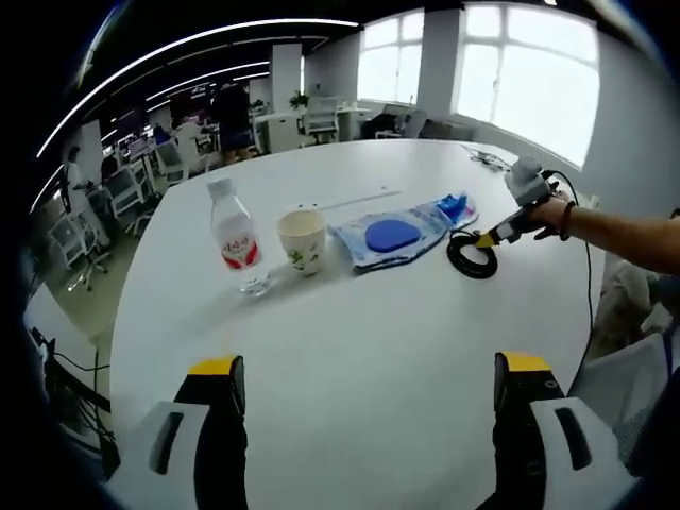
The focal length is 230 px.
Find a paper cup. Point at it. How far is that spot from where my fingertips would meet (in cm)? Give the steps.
Where the fingertips would meet: pixel (358, 349), depth ≈ 12.4 cm
Paper cup: pixel (302, 239), depth ≈ 28.3 cm
Forward = object depth - fingertip depth = 28.3 - 12.4 = 15.9 cm
Right of the fingertips ≈ -7.6 cm
Down from the fingertips ≈ -8.1 cm
Straight-line distance = sqrt(forward^2 + right^2 + down^2) = sqrt(15.9^2 + (-7.6)^2 + (-8.1)^2) = 19.4 cm
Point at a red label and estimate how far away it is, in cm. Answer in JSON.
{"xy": [240, 255], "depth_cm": 24.1}
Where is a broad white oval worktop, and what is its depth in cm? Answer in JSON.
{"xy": [351, 319], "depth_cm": 28.3}
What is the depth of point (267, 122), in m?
2.303
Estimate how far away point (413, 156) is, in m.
0.853
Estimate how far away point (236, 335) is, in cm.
25.2
